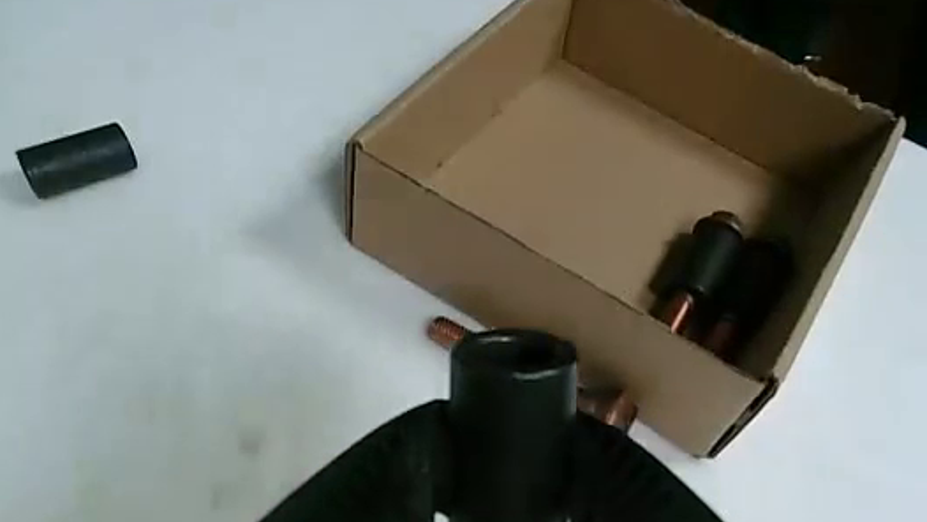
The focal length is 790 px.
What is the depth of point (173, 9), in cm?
34.8
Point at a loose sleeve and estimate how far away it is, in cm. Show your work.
Position in the image: (74, 159)
Endpoints: (69, 137), (86, 185)
Size in the image = √((86 − 69)² + (185 − 137)²) = 51 px
Actual size ≈ 1.7 cm
Depth = focal length × actual size ÷ size in the image = 790 × 1.7 ÷ 51 = 26.3 cm
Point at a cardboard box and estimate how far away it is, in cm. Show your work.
Position in the image: (485, 253)
Endpoints: (416, 82), (822, 299)
Size in the image = √((822 − 416)² + (299 − 82)²) = 460 px
Actual size ≈ 15.4 cm
Depth = focal length × actual size ÷ size in the image = 790 × 15.4 ÷ 460 = 26.4 cm
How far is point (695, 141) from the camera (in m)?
0.362
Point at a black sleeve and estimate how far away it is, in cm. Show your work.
Position in the image: (508, 454)
Endpoints: (456, 458), (568, 464)
Size in the image = √((568 − 456)² + (464 − 458)²) = 112 px
Actual size ≈ 1.7 cm
Depth = focal length × actual size ÷ size in the image = 790 × 1.7 ÷ 112 = 12.0 cm
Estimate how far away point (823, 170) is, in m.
0.346
